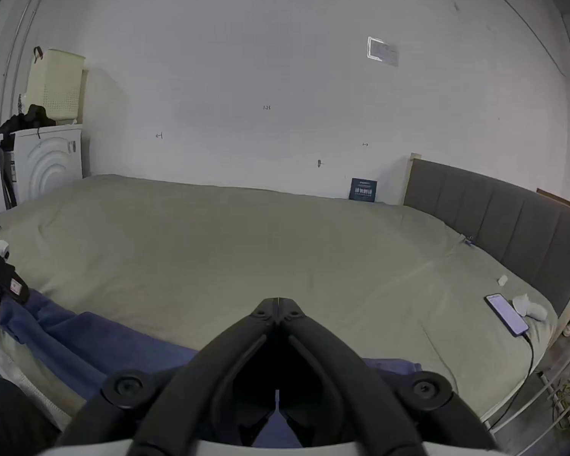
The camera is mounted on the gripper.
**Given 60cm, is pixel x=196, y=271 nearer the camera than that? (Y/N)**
Y.

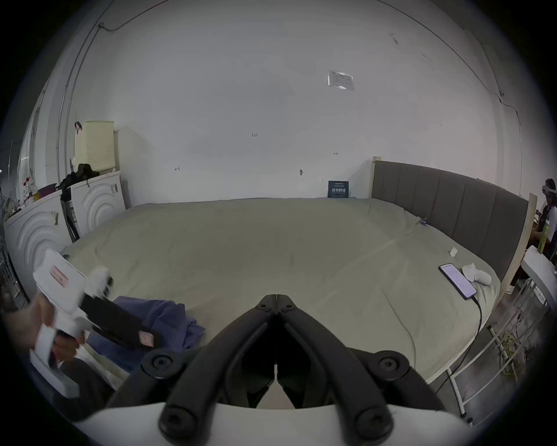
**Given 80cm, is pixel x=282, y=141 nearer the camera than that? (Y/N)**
N.

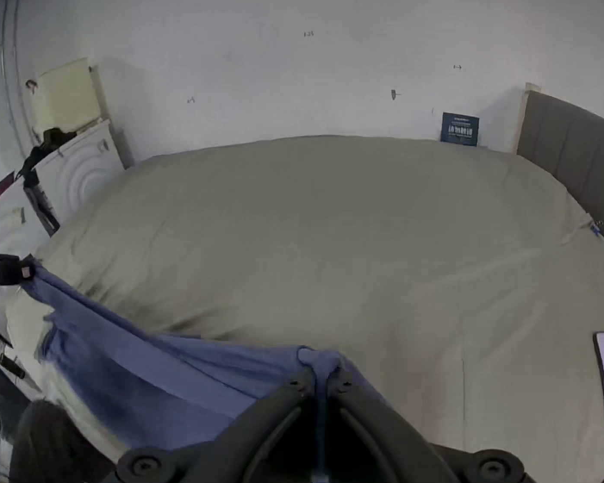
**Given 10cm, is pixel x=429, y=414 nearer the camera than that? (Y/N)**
N.

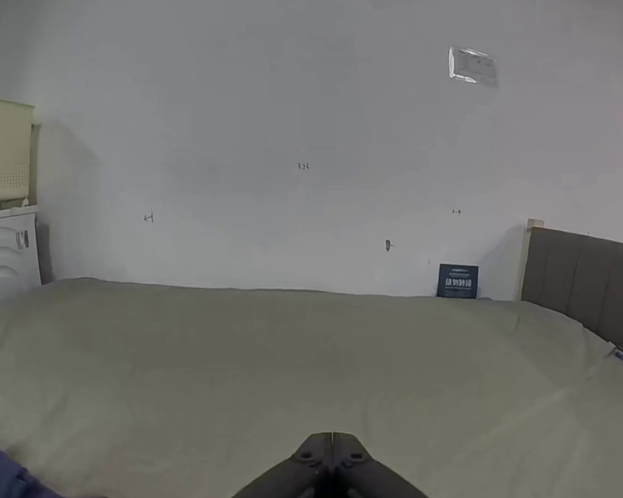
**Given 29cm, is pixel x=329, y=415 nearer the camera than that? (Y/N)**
N.

